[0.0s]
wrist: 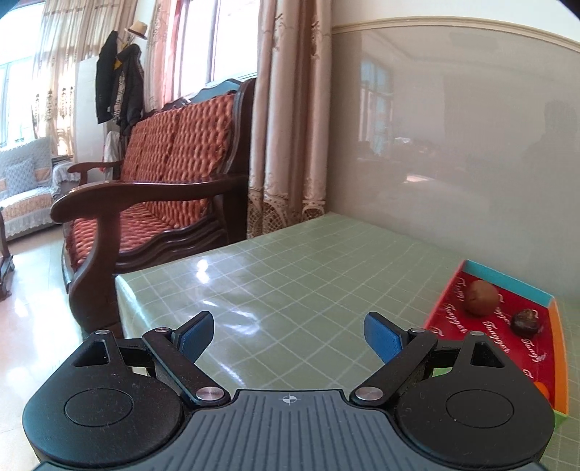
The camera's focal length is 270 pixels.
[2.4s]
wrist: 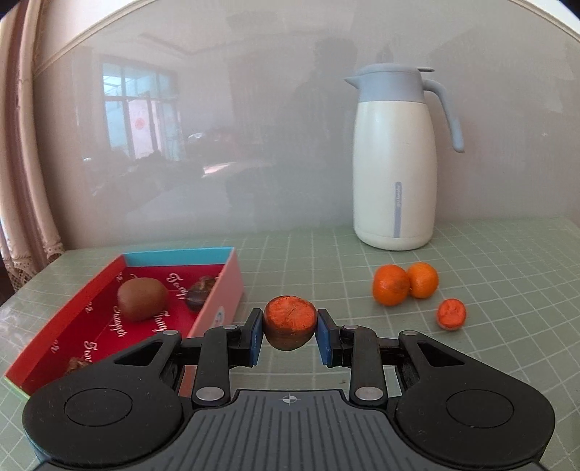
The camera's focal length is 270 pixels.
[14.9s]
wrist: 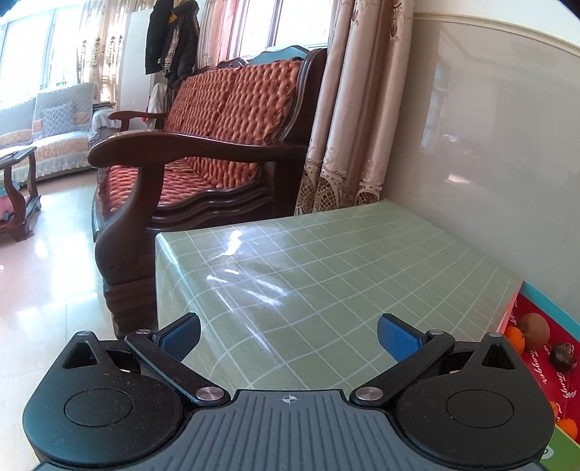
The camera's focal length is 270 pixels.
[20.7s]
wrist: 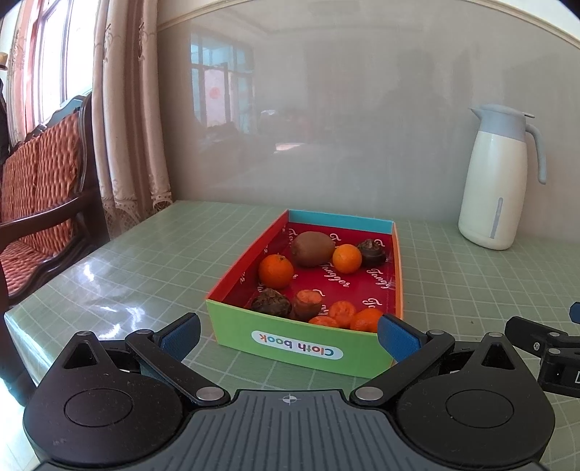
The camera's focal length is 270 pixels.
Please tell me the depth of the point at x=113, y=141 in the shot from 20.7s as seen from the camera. ~21.0 inches
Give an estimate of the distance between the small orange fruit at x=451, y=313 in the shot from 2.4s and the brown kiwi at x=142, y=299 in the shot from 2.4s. ~12.2 inches
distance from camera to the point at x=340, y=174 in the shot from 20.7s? ~22.2 inches
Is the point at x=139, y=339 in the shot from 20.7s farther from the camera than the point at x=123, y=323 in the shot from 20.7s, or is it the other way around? The point at x=123, y=323 in the shot from 20.7s
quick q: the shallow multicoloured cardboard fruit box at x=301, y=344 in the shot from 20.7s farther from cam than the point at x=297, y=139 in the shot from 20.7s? No
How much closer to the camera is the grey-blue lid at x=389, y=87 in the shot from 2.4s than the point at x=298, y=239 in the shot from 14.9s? 3.6 inches
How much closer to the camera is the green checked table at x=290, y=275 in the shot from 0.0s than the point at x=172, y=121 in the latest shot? 9.6 inches
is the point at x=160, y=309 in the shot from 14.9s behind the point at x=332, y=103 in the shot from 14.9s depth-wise No
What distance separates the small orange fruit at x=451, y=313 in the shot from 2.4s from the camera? ~8.3 inches
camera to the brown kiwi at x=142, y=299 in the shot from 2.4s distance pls ~10.1 inches
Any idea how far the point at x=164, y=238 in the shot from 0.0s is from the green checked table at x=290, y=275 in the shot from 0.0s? ~18.8 inches
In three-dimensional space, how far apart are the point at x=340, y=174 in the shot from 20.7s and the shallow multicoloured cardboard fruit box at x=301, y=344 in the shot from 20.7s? ~17.3 inches
